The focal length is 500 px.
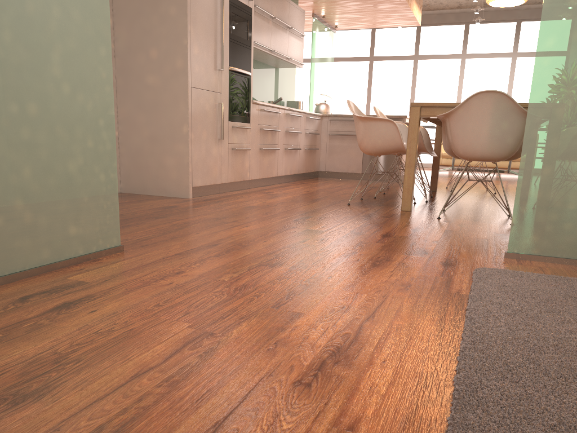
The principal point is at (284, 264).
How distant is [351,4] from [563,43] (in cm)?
651

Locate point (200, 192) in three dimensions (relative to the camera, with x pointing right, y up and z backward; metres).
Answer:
(-0.75, 0.64, -4.39)

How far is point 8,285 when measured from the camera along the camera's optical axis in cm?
166

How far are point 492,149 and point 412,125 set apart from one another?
656mm

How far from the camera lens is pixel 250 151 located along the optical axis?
5.17 meters

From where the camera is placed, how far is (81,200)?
76.8 inches

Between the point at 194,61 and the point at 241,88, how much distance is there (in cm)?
86

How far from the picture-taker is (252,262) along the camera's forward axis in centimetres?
209

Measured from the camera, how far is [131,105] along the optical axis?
4.24m

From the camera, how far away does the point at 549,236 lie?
226 centimetres

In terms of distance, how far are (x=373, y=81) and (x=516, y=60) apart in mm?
3053

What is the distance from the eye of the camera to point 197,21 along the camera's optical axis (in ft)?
13.2

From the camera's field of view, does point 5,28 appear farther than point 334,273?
No

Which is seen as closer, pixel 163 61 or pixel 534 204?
pixel 534 204

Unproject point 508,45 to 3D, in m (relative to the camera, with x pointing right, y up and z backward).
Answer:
(4.73, 4.64, -10.52)

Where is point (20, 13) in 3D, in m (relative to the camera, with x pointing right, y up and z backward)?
(-0.86, 0.81, -1.61)

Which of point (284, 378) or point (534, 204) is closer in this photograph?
point (284, 378)

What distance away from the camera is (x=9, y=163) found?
1639mm

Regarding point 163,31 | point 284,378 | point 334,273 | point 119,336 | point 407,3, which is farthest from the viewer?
point 407,3

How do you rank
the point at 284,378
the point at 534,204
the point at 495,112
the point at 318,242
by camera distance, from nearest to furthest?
the point at 284,378 → the point at 534,204 → the point at 318,242 → the point at 495,112

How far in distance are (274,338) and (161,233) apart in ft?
5.02

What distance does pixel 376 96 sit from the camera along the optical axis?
1174cm

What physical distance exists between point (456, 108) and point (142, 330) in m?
2.81
